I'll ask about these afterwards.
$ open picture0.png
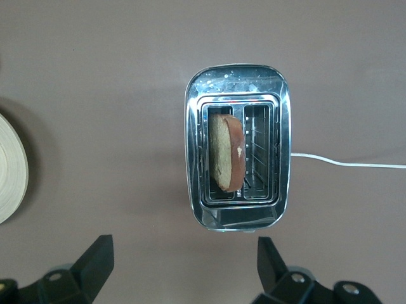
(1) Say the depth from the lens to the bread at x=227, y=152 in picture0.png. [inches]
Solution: Approximately 12.6 inches
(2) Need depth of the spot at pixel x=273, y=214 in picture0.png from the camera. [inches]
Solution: Approximately 14.7 inches
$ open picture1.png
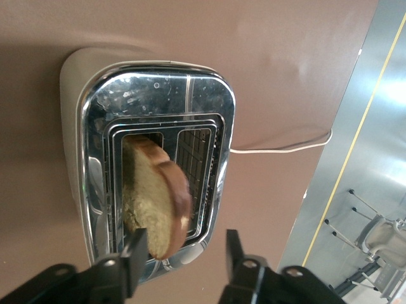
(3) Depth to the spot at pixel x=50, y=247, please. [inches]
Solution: Approximately 15.8 inches
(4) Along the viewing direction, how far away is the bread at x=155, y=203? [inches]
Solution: Approximately 8.2 inches
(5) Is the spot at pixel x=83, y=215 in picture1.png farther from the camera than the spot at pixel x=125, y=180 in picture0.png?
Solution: No
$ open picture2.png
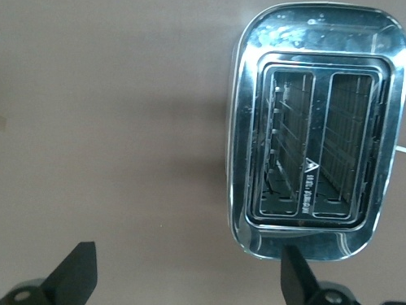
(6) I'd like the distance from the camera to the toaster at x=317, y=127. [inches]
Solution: Approximately 11.2 inches
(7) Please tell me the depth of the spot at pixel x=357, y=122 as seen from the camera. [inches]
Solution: Approximately 11.7 inches
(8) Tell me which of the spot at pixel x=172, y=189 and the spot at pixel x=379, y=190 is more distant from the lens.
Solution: The spot at pixel x=172, y=189
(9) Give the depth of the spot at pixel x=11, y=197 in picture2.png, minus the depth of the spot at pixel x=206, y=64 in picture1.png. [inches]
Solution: 4.2 inches
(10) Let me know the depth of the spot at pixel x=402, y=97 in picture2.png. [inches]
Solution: Approximately 10.7 inches
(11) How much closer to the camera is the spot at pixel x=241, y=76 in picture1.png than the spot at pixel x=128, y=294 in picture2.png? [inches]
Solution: 3.8 inches
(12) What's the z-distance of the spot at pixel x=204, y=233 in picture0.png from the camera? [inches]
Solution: Approximately 22.5 inches
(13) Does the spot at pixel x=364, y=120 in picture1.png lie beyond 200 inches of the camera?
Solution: No
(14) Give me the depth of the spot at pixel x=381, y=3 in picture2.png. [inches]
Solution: Approximately 16.1 inches
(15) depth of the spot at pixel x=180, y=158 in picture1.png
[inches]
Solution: Approximately 11.8 inches
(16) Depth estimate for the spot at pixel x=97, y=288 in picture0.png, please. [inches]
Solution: Approximately 5.0 inches
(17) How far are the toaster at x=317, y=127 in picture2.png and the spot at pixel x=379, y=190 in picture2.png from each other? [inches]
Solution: Approximately 3.5 inches
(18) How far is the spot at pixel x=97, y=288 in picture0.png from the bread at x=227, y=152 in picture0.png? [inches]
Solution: Approximately 8.8 inches
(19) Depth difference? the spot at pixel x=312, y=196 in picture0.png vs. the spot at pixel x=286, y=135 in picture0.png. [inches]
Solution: Approximately 8.1 inches
